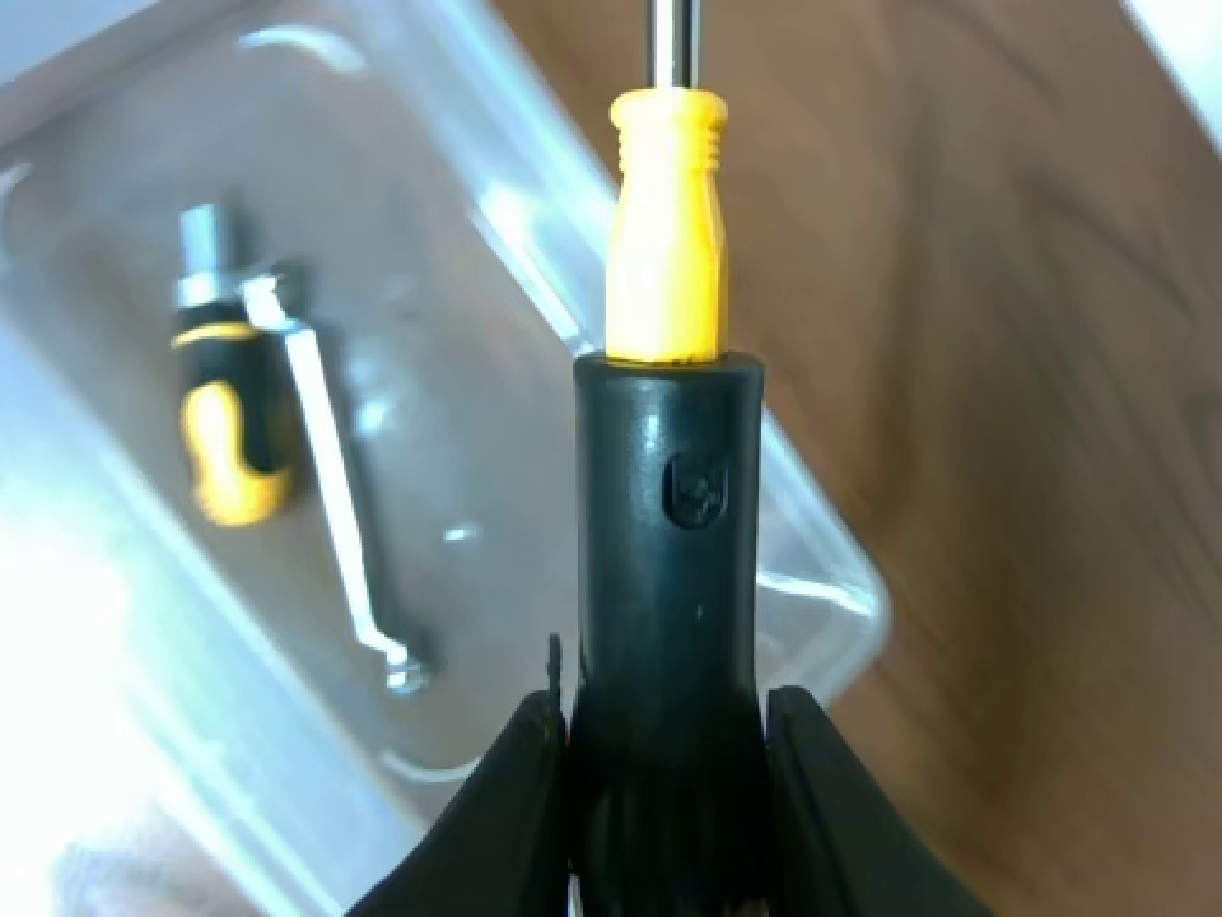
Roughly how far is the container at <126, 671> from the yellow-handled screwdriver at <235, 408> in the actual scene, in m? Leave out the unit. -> 0.104
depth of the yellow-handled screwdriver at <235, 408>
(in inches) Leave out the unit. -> 10.8
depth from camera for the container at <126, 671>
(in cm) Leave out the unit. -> 28.8
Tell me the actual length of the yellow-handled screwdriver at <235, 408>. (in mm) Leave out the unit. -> 117
